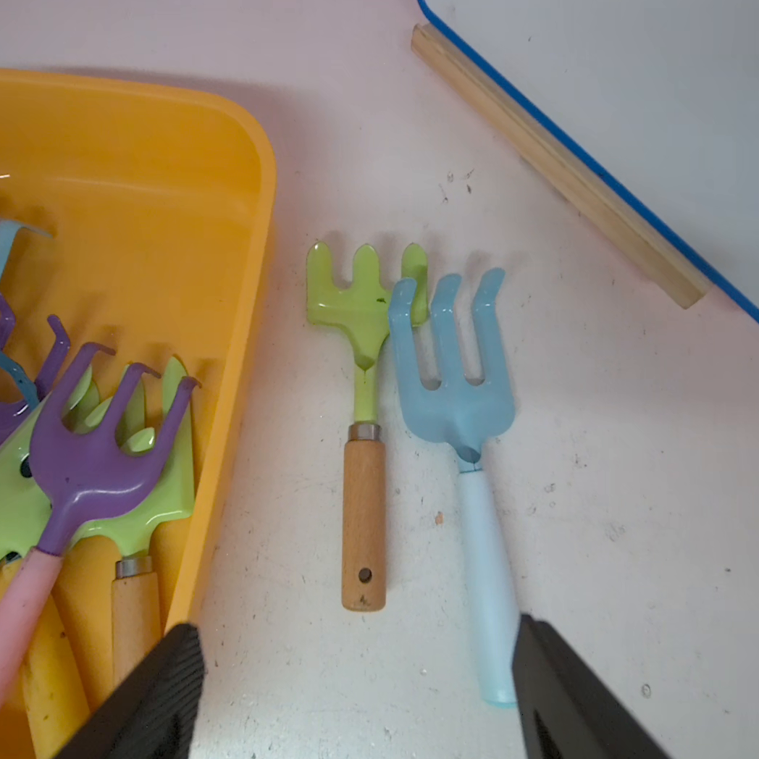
<question>Can you see if the smooth pale-blue handle at (492,603) is left of the fingertips?</question>
<answer>No</answer>
<question>How far ahead of the fingertips, along the gripper's axis, is the smooth pale-blue handle at (492,603)? Give it in cm. A rough figure will do.</question>
<answer>10 cm</answer>
